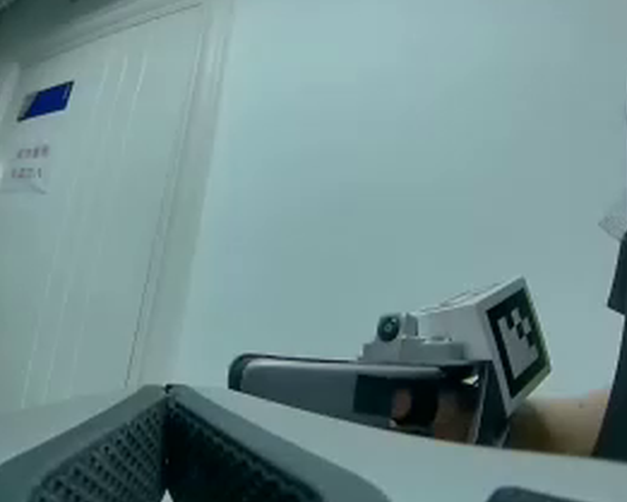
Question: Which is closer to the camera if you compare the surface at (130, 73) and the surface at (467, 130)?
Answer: surface at (467, 130)

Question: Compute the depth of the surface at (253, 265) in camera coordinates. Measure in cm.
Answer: 73.3

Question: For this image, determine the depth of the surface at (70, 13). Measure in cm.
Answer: 109.3

